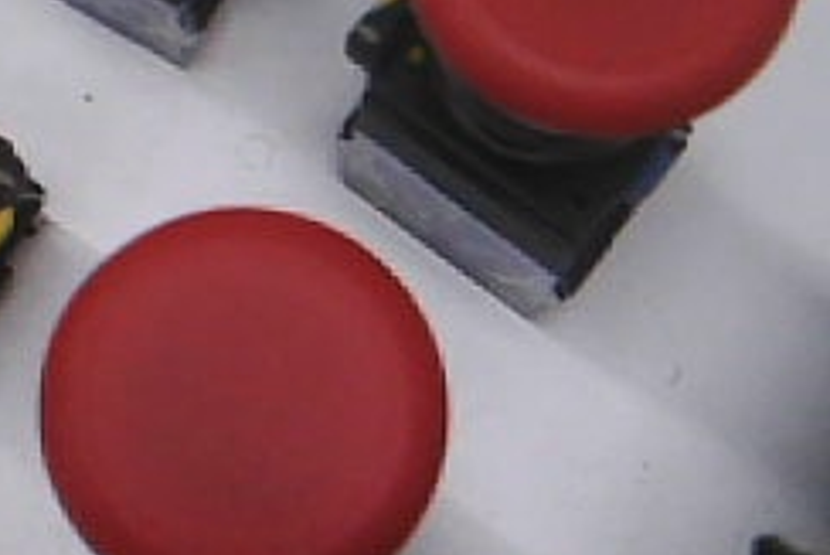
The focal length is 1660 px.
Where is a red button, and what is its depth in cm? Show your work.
Position in the image: (243, 376)
Edge pixels: (102, 554), (385, 270)
Size in pixels = √((385 - 102)² + (554 - 270)²) = 401 px
True size ≈ 3.7 cm
Depth = focal length · true size / size in pixels = 1660 · 3.7 / 401 = 15.3 cm
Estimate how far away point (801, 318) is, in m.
0.229
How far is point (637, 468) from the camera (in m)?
0.226
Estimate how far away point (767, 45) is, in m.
0.162
